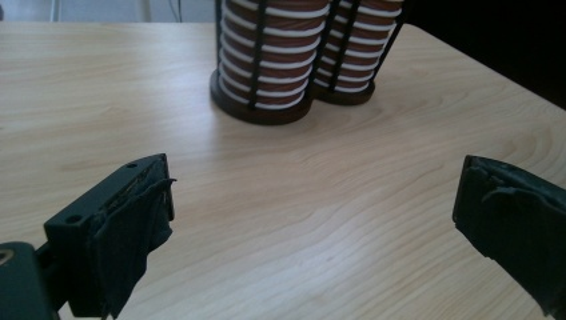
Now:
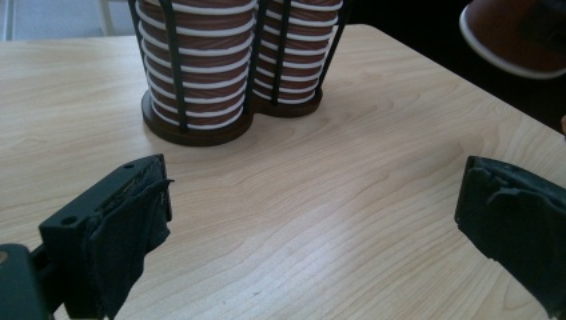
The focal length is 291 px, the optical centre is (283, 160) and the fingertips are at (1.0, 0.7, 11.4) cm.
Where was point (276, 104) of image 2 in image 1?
[333, 92]
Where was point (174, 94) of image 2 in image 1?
[249, 72]
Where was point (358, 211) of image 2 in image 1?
[417, 195]
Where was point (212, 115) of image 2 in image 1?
[280, 95]
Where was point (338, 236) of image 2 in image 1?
[401, 215]
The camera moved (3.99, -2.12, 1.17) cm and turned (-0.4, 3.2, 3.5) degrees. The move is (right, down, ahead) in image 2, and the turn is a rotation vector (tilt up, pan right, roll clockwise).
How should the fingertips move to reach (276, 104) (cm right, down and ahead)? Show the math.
Match in image 1: (333, 92)
Lens distortion: small
With the camera's turn undone = (333, 92) rotated by (0.4, -3.2, -3.5) degrees = (312, 88)
Disparity in x = 312 - 276 = 36 px
Pixels from centre = 312 - 283 = 29 px
Depth = (focal length × move right - pixels from centre × move ahead) / disparity = (291 × 3.99 - 29 × 1.17) / 36 = (1161.09 - 33.93) / 36 = 1127.16 / 36 = 31.3 cm
Right of the camera = (x - centre x) × depth / focal length = (276 - 283) × 31.3 / 291 = -0.8 cm
Down from the camera = (y - centre y) × depth / focal length = (104 - 160) × 31.3 / 291 = -6.0 cm
From the fingertips = (right, down, depth) - fingertips = (-0.8, -6.0, 31.3) - (1.0, 0.7, 11.4) = (-1.8, -6.7, 19.9) cm
Between the fingers? no
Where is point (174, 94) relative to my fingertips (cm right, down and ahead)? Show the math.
Match in image 1: (249, 72)
Lens distortion: small
With the camera's turn undone = (249, 72) rotated by (0.4, -3.2, -3.5) degrees = (227, 72)
Disparity in x = 227 - 174 = 53 px
Pixels from centre = 227 - 283 = -56 px
Depth = (focal length × move right - pixels from centre × move ahead) / disparity = (291 × 3.99 - (-56) × 1.17) / 53 = (1161.09 - (-65.52)) / 53 = 1226.61 / 53 = 23.1 cm
Right of the camera = (x - centre x) × depth / focal length = (174 - 283) × 23.1 / 291 = -8.7 cm
Down from the camera = (y - centre y) × depth / focal length = (94 - 160) × 23.1 / 291 = -5.2 cm
From the fingertips = (right, down, depth) - fingertips = (-8.7, -5.2, 23.1) - (1.0, 0.7, 11.4) = (-9.7, -5.9, 11.7) cm
Between the fingers? no
